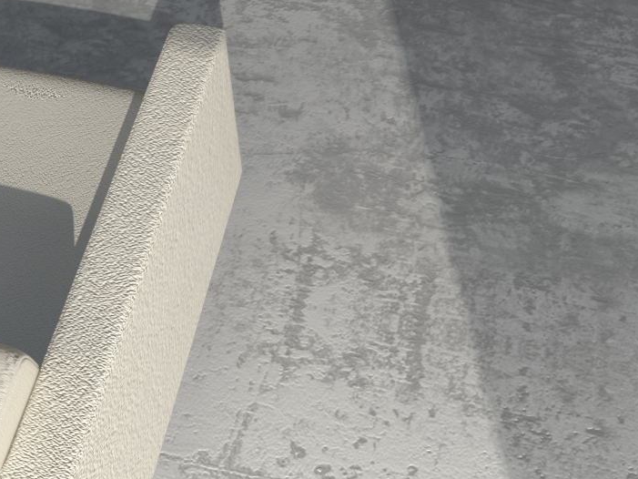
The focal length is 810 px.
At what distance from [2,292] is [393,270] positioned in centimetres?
81

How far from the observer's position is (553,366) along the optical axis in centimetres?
166

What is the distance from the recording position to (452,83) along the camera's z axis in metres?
1.98

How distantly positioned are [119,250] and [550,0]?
149 cm

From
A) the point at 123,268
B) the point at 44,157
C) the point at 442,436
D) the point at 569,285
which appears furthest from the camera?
the point at 569,285

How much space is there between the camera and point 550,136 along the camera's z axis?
1.91 m

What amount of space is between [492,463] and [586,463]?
0.18m

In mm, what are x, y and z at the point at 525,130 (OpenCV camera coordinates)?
(492, -259, 1921)

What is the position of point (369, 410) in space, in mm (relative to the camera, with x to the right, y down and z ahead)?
(99, 337, 1608)

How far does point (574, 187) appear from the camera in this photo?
1.85 m

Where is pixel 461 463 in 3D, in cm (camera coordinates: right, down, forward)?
(27, 43, 156)

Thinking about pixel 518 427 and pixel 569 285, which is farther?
pixel 569 285

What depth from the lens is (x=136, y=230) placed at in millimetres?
1116

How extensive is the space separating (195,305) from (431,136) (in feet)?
2.49

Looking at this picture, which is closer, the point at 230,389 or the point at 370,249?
the point at 230,389

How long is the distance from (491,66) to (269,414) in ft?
3.35

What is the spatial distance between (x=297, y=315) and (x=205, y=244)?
0.33m

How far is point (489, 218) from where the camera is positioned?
1.81 metres

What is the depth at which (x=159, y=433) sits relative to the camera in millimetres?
1374

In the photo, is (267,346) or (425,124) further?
(425,124)

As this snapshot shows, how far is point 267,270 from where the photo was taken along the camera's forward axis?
174cm

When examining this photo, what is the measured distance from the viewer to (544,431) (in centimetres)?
160

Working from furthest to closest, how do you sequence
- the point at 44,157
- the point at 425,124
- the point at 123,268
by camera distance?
1. the point at 425,124
2. the point at 44,157
3. the point at 123,268
